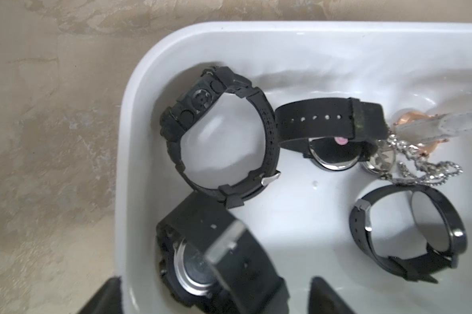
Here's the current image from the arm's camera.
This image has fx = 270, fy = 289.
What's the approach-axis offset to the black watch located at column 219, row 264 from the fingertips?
That'd be 0.016 m.

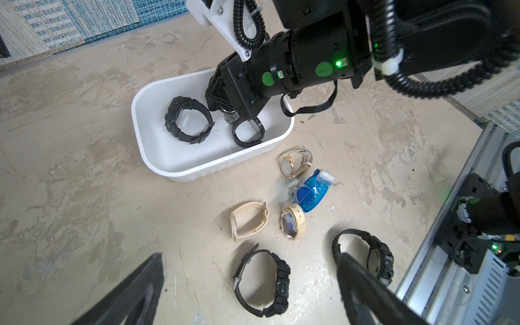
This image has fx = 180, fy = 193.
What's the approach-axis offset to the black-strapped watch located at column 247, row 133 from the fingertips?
That'd be 0.271 m.

